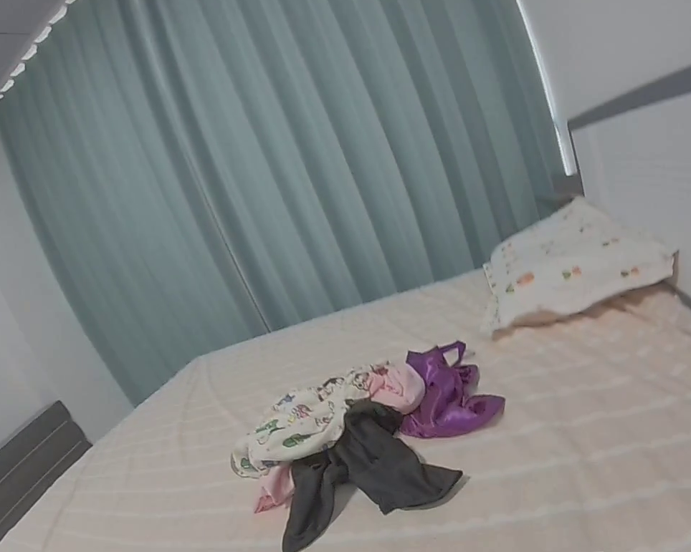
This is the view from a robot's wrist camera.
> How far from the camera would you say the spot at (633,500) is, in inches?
The depth is 10.6 inches.
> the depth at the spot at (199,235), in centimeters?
Its depth is about 212.6 centimeters.
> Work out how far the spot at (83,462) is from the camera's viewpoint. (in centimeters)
Estimated at 114.7 centimeters.
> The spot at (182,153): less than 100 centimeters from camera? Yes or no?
no
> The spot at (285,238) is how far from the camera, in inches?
About 78.0 inches.
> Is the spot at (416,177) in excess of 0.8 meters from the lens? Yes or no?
yes
